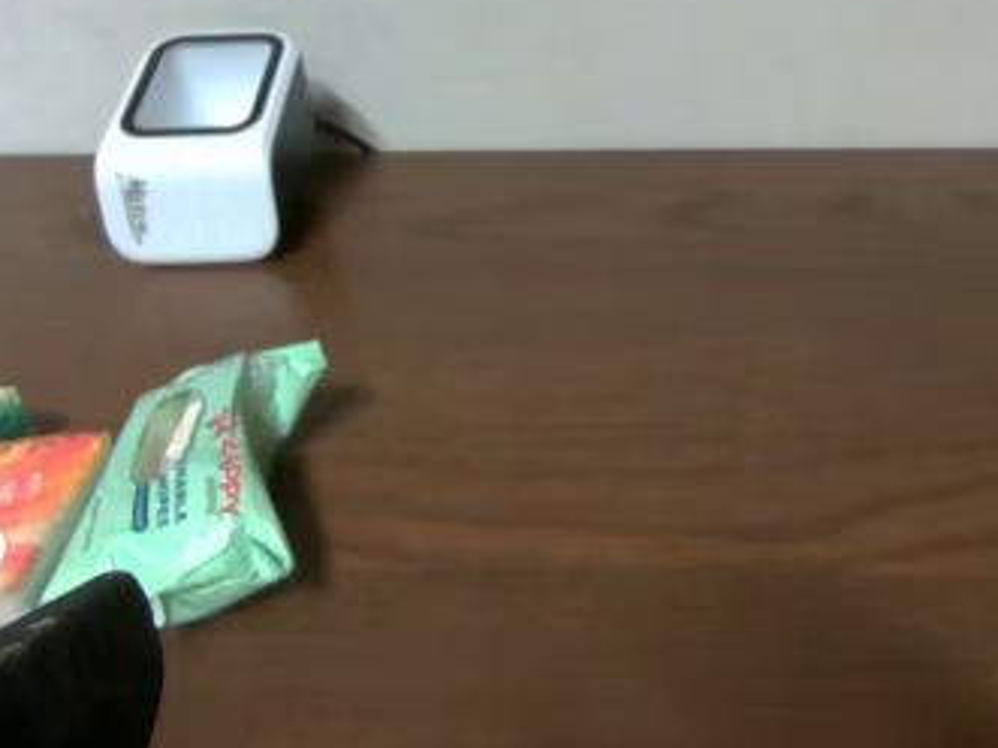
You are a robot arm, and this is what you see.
**Question:** Imagine arms parked at each side of the frame. Which arm, left or right, would need to stretch less to reach the teal packet near (176, 520)?
**Answer:** Left

**Question:** Which side edge of the frame is the teal packet near (176, 520) closest to: left or right?
**Answer:** Left

